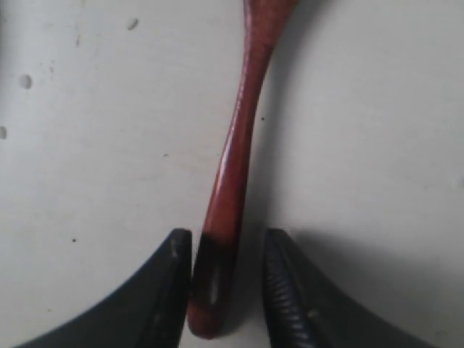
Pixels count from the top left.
> Tell me which way, left or right, the TCP should go for the dark red wooden spoon located at (x=266, y=16). Tell me briefly.
Easy: right.
> Which one, up or down in the camera frame, makes the tool point straight at the dark red wooden spoon located at (x=266, y=16)? Tell me briefly.
Nudge it up.
> What's the forward offset of the dark red wooden spoon located at (x=266, y=16) from the fingertips along the tool axis? (in inches) Tell me briefly.
0.8 inches ahead.
